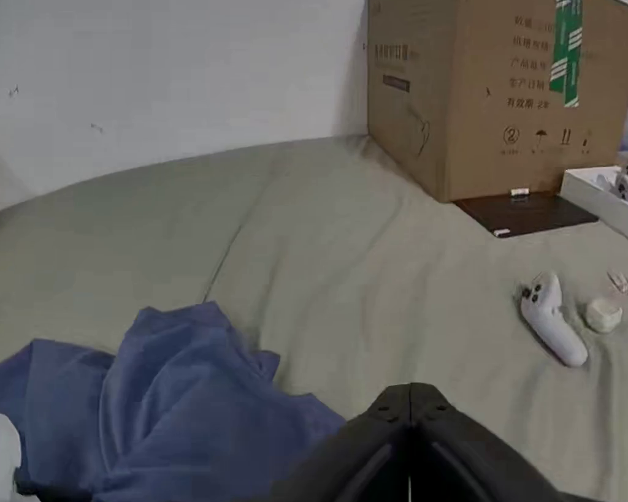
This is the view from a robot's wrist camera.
How far is pixel (x=535, y=121) beyond pixel (x=534, y=453) as seen from the camera in centimeters? A rough figure will do. Number only.
Answer: 35
Distance from camera to pixel (x=424, y=213) minus distance to pixel (x=548, y=349): what is it in centimeters? A rough figure will do. Number only.
Answer: 29
Which is more close to camera, pixel (x=162, y=206) or pixel (x=573, y=203)?
Answer: pixel (x=573, y=203)
Please report the distance between the lens and pixel (x=515, y=206). (in centimeters) A rough figure will do. Number only.
Answer: 61
How much distance lies between pixel (x=515, y=206) and pixel (x=162, y=206), point to point in centimeters? A rough figure will do. Number only.
Answer: 76
Estimate, in the real 3D scene, the distance from pixel (x=535, y=121) to pixel (x=548, y=349). (in centimeters) A rough figure will do. Number only.
Answer: 50
